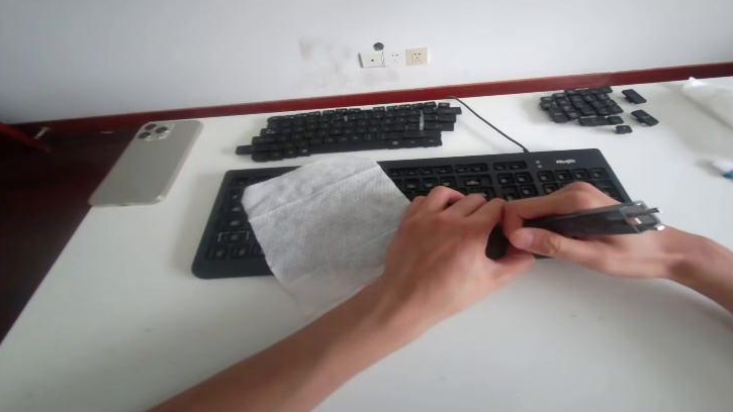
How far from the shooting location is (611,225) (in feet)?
0.53

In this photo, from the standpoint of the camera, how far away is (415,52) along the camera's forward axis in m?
1.05

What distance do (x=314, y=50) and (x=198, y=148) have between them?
930mm

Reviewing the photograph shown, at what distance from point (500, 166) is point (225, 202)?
0.984 feet

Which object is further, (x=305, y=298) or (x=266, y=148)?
(x=266, y=148)

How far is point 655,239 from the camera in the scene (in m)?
0.20

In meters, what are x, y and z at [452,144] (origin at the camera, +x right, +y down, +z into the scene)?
(0.105, -0.096, 0.360)

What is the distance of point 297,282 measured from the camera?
0.31 meters

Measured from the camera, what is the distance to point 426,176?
0.34m

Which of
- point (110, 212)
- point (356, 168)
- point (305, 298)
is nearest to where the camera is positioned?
point (305, 298)

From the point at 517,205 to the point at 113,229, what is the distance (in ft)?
1.33

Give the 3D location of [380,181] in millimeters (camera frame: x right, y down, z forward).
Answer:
(16, -34, 338)

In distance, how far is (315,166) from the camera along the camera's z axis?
36.2 cm

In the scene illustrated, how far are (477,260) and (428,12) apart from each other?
1159 mm

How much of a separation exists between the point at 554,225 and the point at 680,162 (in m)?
0.26

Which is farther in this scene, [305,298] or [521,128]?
[521,128]

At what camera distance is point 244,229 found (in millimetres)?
347

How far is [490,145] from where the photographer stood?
350 millimetres

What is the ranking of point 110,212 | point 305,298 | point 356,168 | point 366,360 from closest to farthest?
point 366,360 → point 305,298 → point 356,168 → point 110,212

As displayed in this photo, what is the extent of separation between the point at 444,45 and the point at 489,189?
104.2cm

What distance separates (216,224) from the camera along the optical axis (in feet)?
1.16

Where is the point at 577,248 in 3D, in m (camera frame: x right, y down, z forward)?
(0.140, 0.038, 0.202)
